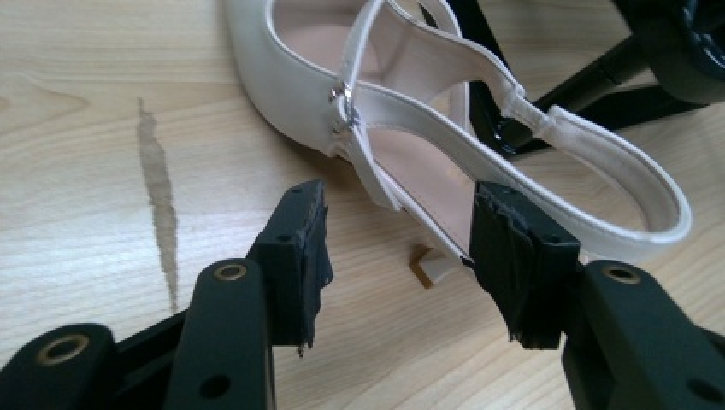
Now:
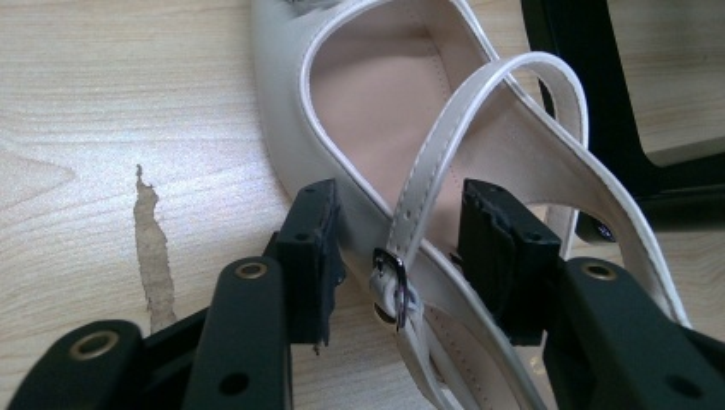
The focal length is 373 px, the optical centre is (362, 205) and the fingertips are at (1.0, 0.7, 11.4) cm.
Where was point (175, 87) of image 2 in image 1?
[167, 47]
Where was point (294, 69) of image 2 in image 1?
[260, 7]
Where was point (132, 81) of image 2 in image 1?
[133, 41]
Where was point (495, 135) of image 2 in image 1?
[406, 60]
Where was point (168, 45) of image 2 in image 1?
[160, 19]
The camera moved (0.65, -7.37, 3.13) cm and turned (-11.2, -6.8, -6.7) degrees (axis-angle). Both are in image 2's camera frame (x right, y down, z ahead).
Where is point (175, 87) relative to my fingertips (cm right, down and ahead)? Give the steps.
Match in image 1: (167, 47)
Lens distortion: small
Without the rotation = (167, 47) rotated by (11.2, 6.8, 6.7) degrees = (227, -58)
Shift in y = -58 - 87 = -145 px
Pixels from centre = -58 - 205 = -263 px
Depth = (focal length × move down - pixels from centre × move ahead) / shift = (373 × (-7.37) - (-263) × 3.13) / (-145) = (-2749.01 - (-823.19)) / (-145) = -1925.82 / (-145) = 13.3 cm
Right of the camera = (x - centre x) × depth / focal length = (175 - 362) × 13.3 / 373 = -6.7 cm
Down from the camera = (y - centre y) × depth / focal length = (87 - 205) × 13.3 / 373 = -4.2 cm
From the fingertips = (right, down, depth) - fingertips = (-6.7, -4.2, 13.3) - (1.0, 0.7, 11.4) = (-7.7, -4.9, 1.9) cm
Between the fingers? no
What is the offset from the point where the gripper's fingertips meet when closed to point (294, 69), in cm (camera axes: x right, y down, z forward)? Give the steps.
Match in image 1: (260, 7)
Lens distortion: small
Without the rotation = (260, 7) rotated by (11.2, 6.8, 6.7) degrees = (326, -102)
Shift in y = -102 - 69 = -171 px
Pixels from centre = -102 - 205 = -307 px
Depth = (focal length × move down - pixels from centre × move ahead) / shift = (373 × (-7.37) - (-307) × 3.13) / (-171) = (-2749.01 - (-960.91)) / (-171) = -1788.1 / (-171) = 10.5 cm
Right of the camera = (x - centre x) × depth / focal length = (294 - 362) × 10.5 / 373 = -1.9 cm
Down from the camera = (y - centre y) × depth / focal length = (69 - 205) × 10.5 / 373 = -3.8 cm
From the fingertips = (right, down, depth) - fingertips = (-1.9, -3.8, 10.5) - (1.0, 0.7, 11.4) = (-2.9, -4.5, -0.9) cm
Between the fingers? no
